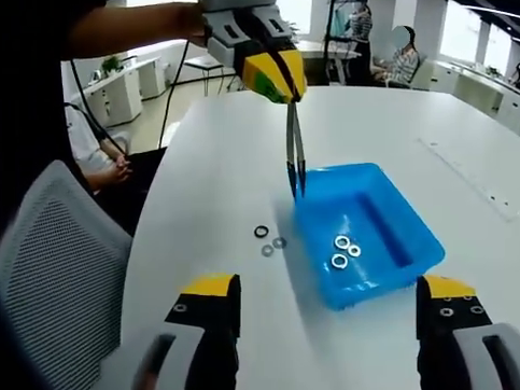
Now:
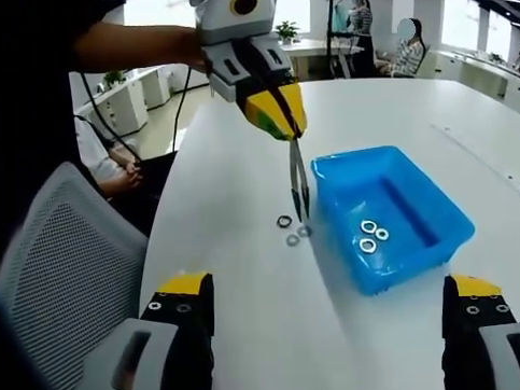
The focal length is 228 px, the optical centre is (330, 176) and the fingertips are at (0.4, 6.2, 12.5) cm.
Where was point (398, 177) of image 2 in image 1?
[377, 195]
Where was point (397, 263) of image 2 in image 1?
[367, 280]
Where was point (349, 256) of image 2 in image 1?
[320, 271]
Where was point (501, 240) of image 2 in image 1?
[476, 263]
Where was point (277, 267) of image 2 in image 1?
[251, 277]
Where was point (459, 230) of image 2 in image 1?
[430, 252]
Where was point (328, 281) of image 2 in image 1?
[298, 294]
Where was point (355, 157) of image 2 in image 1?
[336, 173]
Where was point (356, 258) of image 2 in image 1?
[327, 272]
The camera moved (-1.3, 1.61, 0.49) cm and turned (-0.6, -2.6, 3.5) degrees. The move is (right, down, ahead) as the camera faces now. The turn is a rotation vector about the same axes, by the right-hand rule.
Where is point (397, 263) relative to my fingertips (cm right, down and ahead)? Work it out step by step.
In image 1: (367, 280)
Lens distortion: too large to triangulate
Depth ~ 16.3 cm
Right of the camera ~ 5.2 cm
Down from the camera ~ 6.7 cm
From the fingertips = (right, down, depth) - fingertips = (5.2, 6.7, 16.3) - (0.4, 6.2, 12.5) = (4.8, 0.5, 3.8) cm
Would closing now pinch that exact spot? no
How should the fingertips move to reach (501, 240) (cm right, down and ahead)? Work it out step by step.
In image 1: (476, 263)
Lens distortion: too large to triangulate
Depth ~ 22.8 cm
Right of the camera ~ 22.3 cm
Down from the camera ~ 8.4 cm
From the fingertips = (right, down, depth) - fingertips = (22.3, 8.4, 22.8) - (0.4, 6.2, 12.5) = (21.9, 2.2, 10.3) cm
Would closing now pinch that exact spot? no
